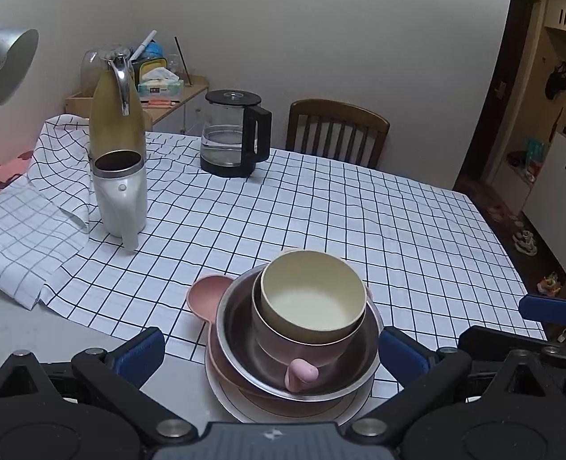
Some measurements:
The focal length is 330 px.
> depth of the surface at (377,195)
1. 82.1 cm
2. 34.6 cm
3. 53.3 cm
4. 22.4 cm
1. 82.1 cm
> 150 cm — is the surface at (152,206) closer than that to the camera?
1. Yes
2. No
1. Yes
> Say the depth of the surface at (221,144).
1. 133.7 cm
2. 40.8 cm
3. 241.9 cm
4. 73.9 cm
4. 73.9 cm
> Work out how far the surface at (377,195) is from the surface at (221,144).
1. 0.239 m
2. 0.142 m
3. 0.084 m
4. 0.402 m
4. 0.402 m
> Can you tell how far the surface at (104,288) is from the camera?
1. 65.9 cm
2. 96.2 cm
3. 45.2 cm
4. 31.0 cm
3. 45.2 cm
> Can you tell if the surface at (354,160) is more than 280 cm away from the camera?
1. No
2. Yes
1. No
